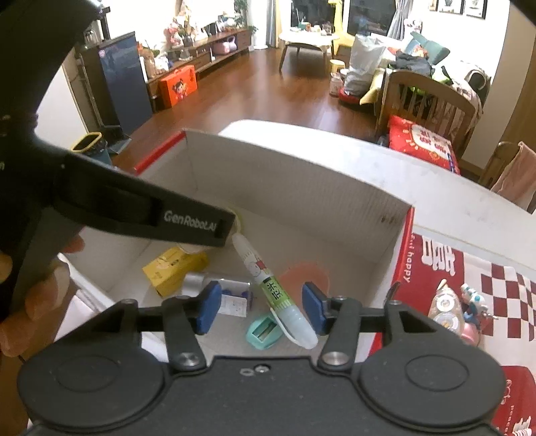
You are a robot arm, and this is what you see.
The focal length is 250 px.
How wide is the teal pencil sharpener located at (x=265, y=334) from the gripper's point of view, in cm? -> Just about 3.3 cm.
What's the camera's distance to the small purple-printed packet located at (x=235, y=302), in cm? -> It's roughly 22.9 cm from the lens.
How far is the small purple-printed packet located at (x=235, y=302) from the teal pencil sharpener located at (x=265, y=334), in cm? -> Around 4.3 cm.
